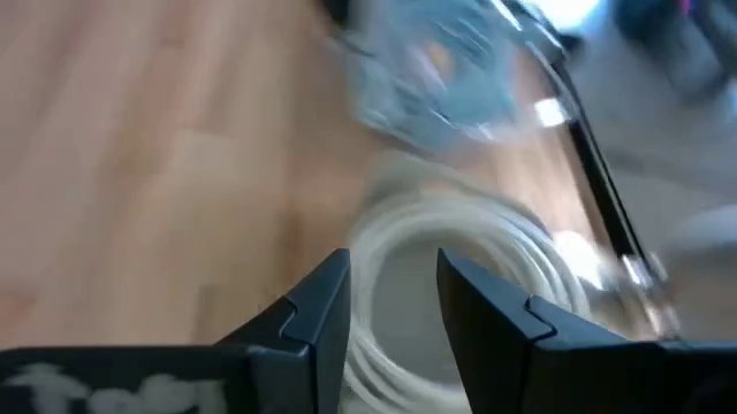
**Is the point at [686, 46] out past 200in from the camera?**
No

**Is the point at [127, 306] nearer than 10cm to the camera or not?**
No

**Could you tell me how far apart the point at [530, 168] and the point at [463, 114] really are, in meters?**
Around 0.142m

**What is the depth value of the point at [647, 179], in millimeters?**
Around 1997mm

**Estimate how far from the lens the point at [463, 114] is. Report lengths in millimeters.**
Around 328mm

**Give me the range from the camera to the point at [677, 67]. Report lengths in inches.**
Around 108.7in

